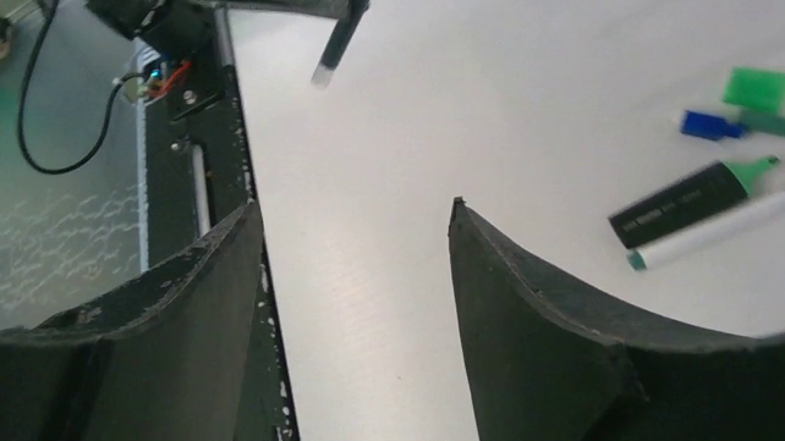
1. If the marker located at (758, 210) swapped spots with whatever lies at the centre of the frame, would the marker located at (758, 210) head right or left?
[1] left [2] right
1
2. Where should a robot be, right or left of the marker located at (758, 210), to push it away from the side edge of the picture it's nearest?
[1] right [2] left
1
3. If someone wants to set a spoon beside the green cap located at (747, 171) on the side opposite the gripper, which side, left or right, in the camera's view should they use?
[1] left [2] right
2
